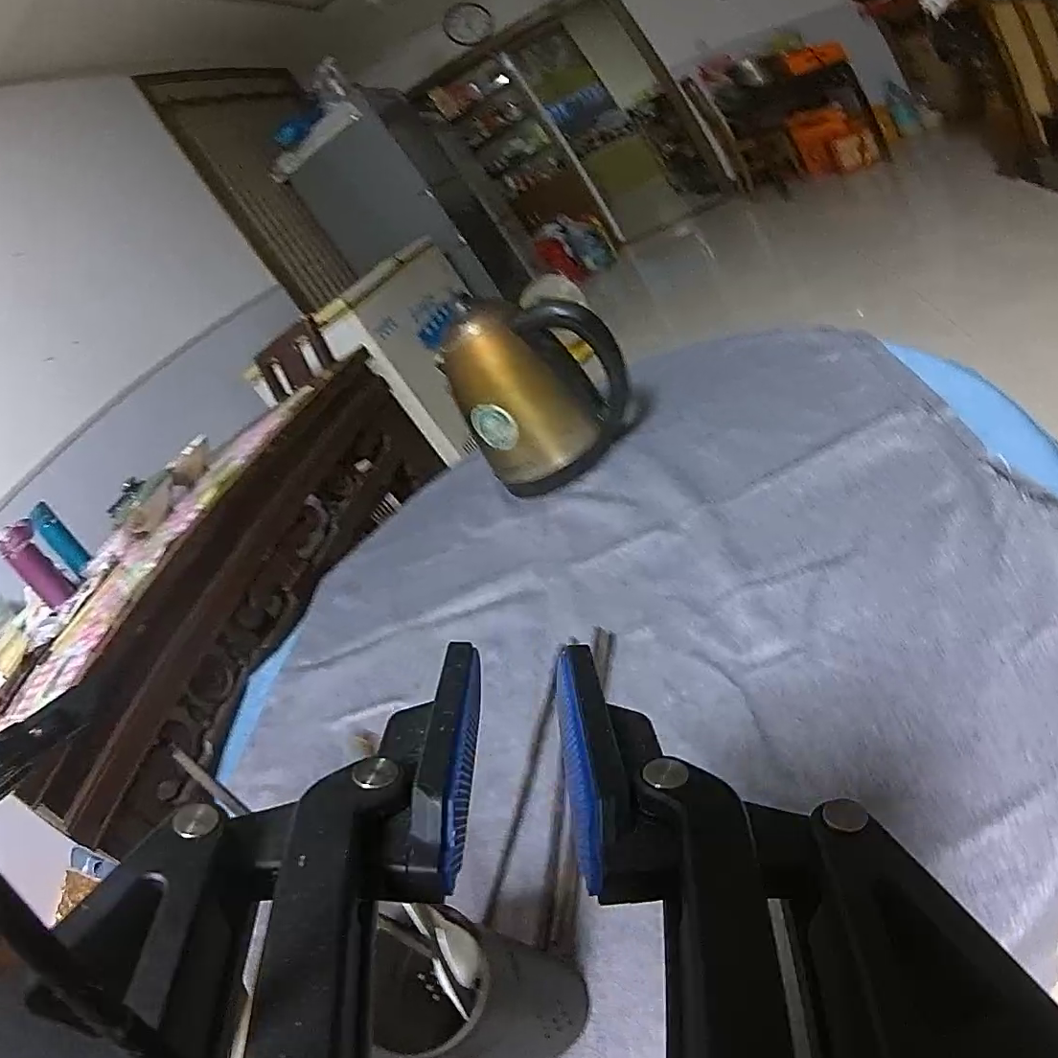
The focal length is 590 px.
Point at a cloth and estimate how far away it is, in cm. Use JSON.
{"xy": [839, 598], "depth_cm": 33.9}
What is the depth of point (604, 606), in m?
0.47
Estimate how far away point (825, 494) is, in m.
0.41
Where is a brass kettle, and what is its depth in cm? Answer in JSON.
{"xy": [536, 412], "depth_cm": 61.6}
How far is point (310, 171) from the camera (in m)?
2.65
